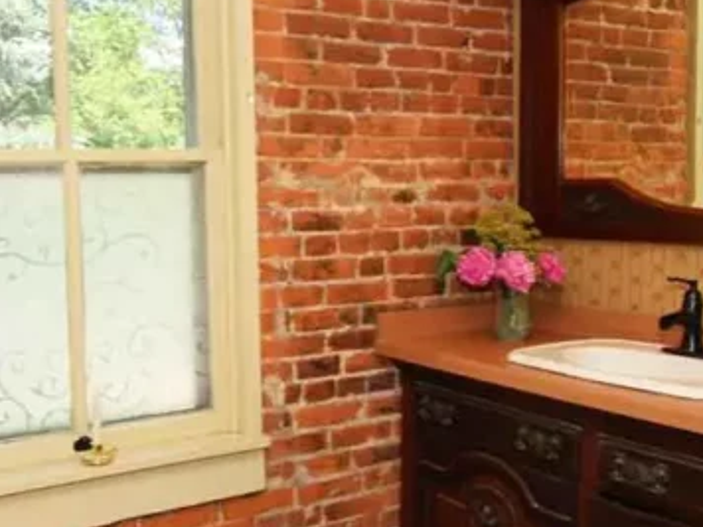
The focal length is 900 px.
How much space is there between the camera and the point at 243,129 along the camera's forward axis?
2517mm

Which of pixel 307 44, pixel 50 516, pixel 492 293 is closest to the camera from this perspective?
pixel 50 516

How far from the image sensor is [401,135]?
2.86 meters

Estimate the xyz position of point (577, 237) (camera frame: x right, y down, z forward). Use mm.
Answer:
(724, -83, 3003)

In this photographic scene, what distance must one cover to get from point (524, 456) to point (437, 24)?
138 cm

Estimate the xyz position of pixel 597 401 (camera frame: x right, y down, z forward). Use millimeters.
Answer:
(565, 322, 2157)

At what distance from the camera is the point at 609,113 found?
2.89 metres

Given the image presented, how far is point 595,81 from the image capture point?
9.60 feet

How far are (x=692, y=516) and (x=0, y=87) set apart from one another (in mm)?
1909

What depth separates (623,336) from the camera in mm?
2848

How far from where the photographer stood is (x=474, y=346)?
275 cm

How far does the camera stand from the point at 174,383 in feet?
8.33

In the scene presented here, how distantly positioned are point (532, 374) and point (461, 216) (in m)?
0.81

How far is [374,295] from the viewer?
2.84 meters

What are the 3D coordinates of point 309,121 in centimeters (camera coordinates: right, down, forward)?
(-13, -42, 266)

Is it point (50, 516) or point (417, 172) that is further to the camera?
point (417, 172)

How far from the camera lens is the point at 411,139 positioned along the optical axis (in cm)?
289

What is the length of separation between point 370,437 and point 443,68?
1209mm

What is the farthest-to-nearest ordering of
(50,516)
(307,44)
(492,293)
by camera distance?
1. (492,293)
2. (307,44)
3. (50,516)

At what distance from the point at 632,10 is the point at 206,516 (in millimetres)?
1961

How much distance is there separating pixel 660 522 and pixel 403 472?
3.21 feet

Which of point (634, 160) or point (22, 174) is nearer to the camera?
point (22, 174)

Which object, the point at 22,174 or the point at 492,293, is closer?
the point at 22,174
